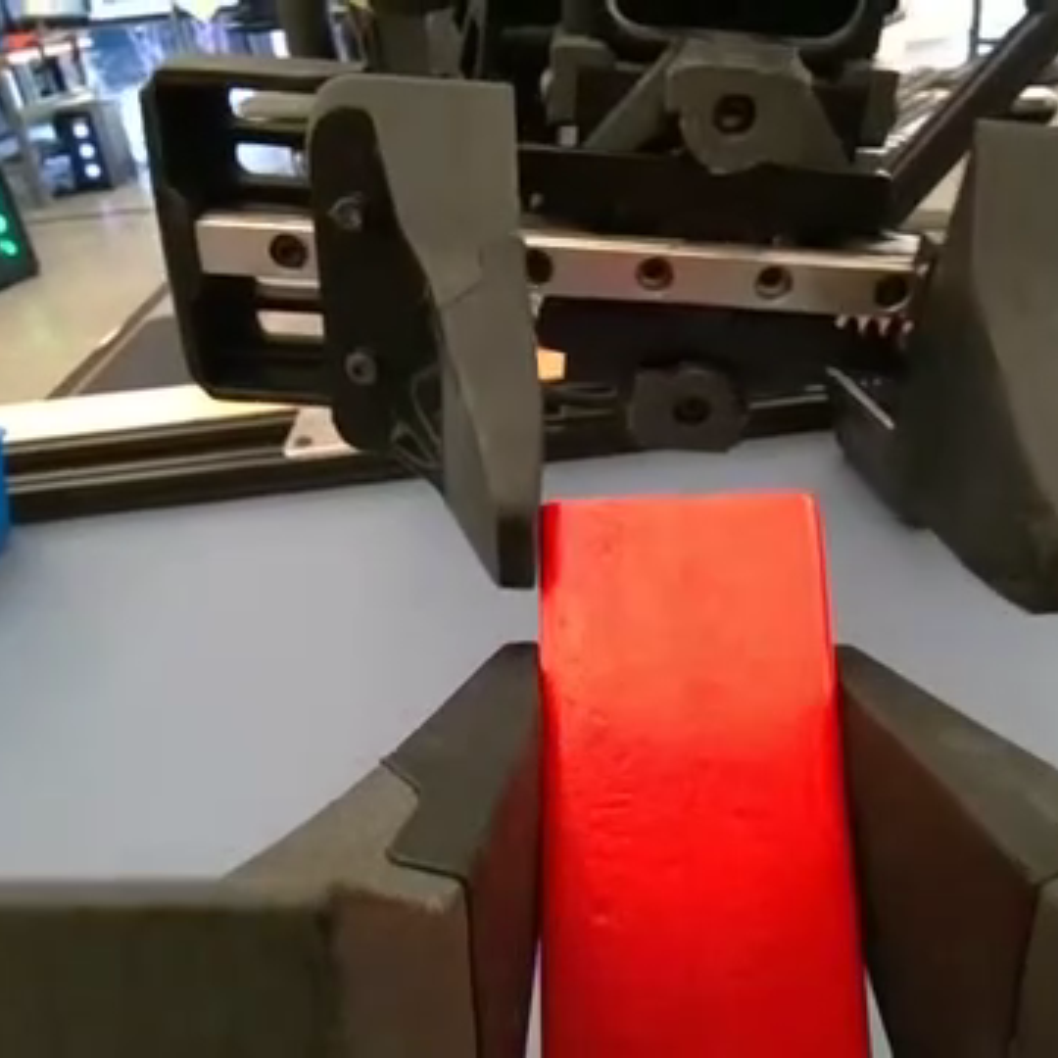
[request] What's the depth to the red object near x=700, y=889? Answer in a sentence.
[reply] The distance between the lens and the red object near x=700, y=889 is 9.0 centimetres.
